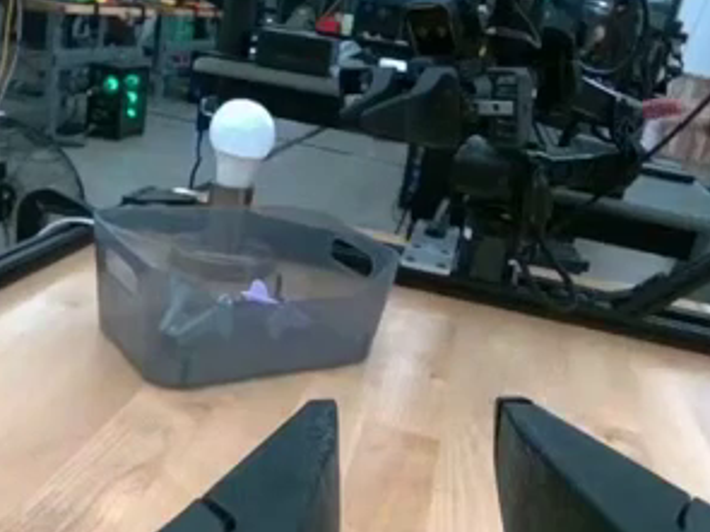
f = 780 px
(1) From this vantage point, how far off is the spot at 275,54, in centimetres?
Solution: 110.4 cm
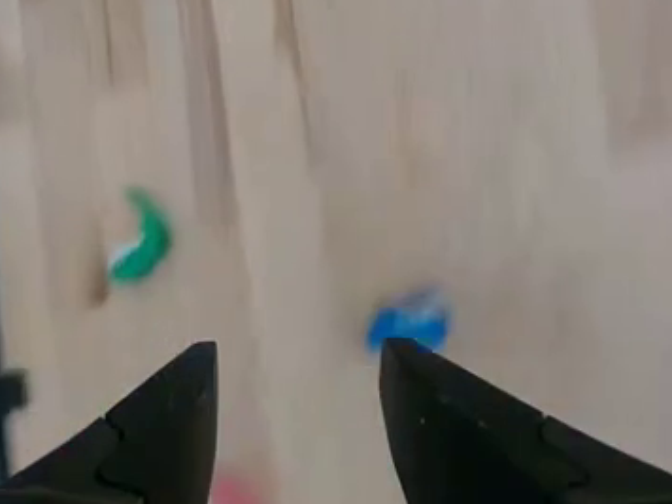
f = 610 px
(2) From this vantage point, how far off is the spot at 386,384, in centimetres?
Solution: 10.5 cm
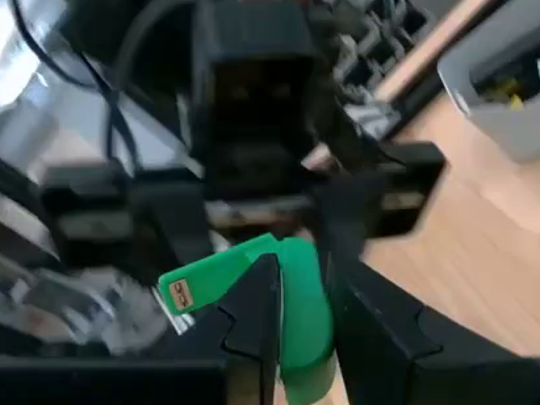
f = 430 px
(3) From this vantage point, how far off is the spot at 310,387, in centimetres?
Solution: 9.2 cm
